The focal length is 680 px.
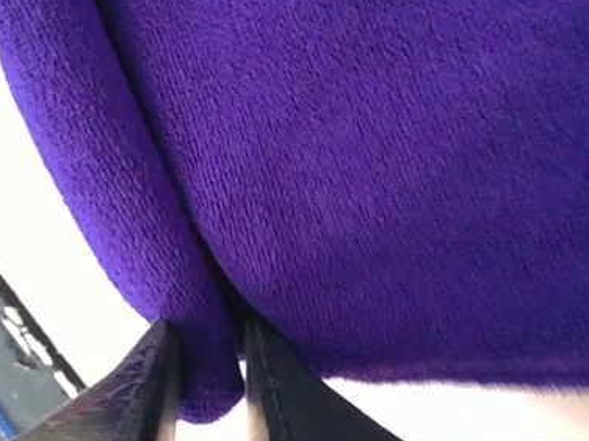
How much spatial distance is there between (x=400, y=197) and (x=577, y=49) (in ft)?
0.116

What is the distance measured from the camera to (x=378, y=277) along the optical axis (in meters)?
0.125

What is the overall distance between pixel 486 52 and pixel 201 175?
0.194 feet

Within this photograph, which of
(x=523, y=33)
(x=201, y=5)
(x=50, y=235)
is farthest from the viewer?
(x=50, y=235)

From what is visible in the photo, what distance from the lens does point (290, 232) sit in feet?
0.426

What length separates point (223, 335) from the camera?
0.141m

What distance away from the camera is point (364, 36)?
110 millimetres

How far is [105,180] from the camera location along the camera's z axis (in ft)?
0.430

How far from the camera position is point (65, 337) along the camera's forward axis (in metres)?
0.225

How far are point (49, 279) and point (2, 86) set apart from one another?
0.209 feet

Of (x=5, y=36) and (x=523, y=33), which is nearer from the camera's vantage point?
(x=523, y=33)

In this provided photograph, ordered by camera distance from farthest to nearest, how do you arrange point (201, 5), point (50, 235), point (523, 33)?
point (50, 235) → point (201, 5) → point (523, 33)

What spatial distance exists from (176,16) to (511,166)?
0.216 ft

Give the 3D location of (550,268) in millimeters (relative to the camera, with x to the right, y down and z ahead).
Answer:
(40, 7, 109)

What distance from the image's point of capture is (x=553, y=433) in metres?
0.130

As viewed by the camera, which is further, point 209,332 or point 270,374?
point 209,332

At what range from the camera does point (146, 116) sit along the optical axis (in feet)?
0.447

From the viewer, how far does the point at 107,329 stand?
20.7 centimetres

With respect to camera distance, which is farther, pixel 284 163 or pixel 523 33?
pixel 284 163

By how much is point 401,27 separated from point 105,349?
0.491 feet

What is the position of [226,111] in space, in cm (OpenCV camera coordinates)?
(-1.3, -2.1, 12.8)

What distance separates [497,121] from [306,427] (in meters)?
0.053

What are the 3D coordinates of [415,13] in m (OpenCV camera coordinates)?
(0.018, -0.031, 0.104)
